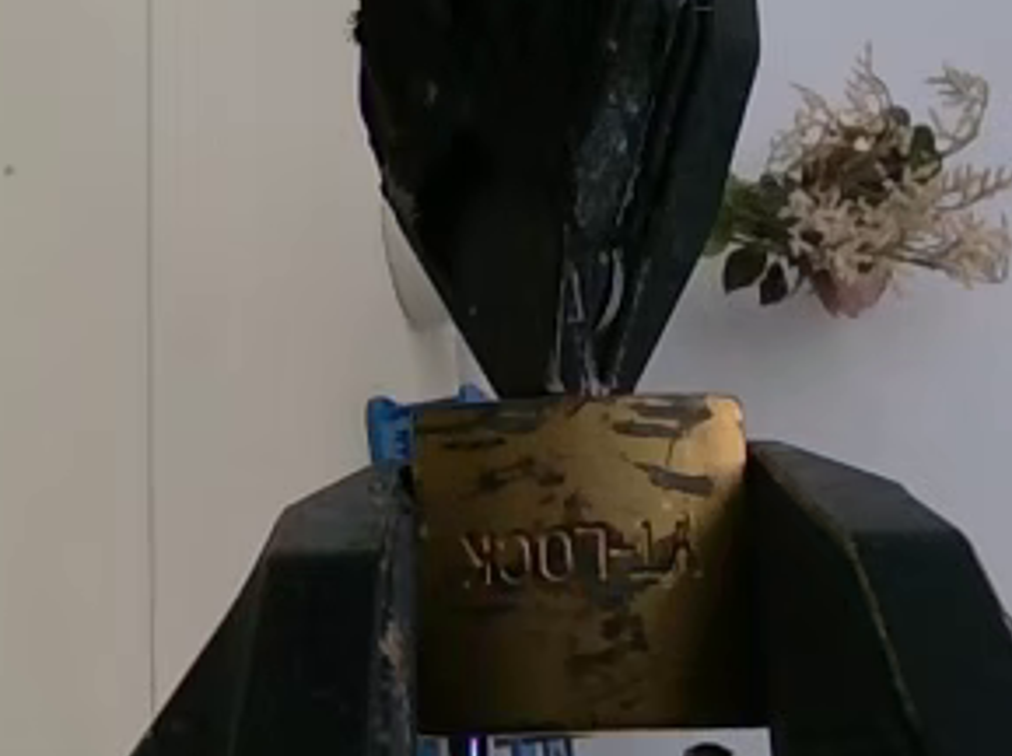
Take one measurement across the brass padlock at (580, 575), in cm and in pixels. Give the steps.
Actual size: about 2.3 cm
Opposite edges: (575, 402), (586, 731)
Size in pixels = sqrt((586 - 575)^2 + (731 - 402)^2) = 329 px
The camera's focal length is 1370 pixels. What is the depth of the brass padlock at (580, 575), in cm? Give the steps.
Distance = focal length * actual size / size in pixels = 1370 * 2.3 / 329 = 9.6 cm
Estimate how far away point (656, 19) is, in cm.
10.9
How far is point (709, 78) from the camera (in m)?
0.11
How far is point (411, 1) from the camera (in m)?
0.11
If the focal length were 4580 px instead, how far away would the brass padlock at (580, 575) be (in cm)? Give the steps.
Distance = focal length * actual size / size in pixels = 4580 * 2.3 / 329 = 32.0 cm
